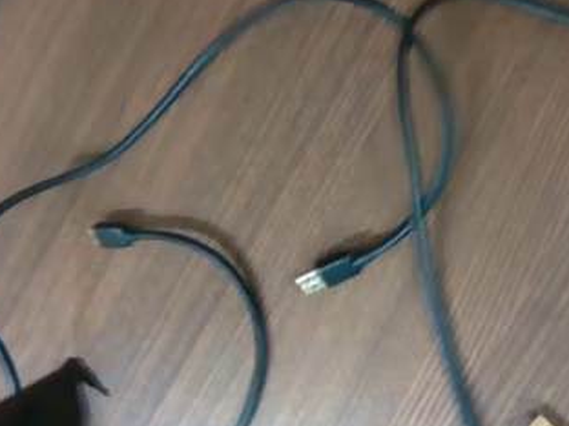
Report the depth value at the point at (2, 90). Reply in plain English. In this image, the depth of the point at (2, 90) is roughly 40.7 centimetres.
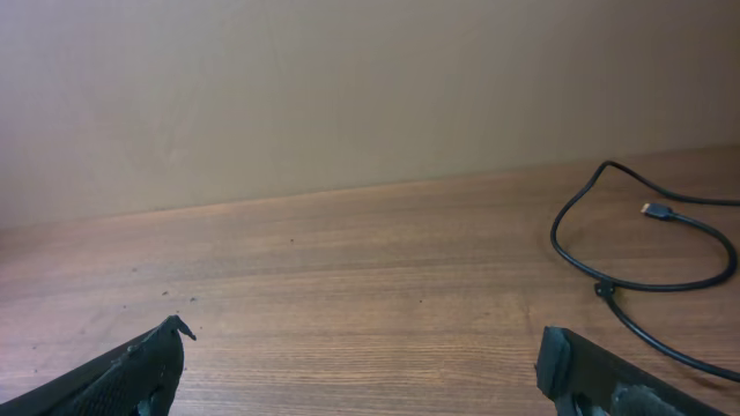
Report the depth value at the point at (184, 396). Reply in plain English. In this image, the depth of the point at (184, 396) is roughly 31.7 centimetres.
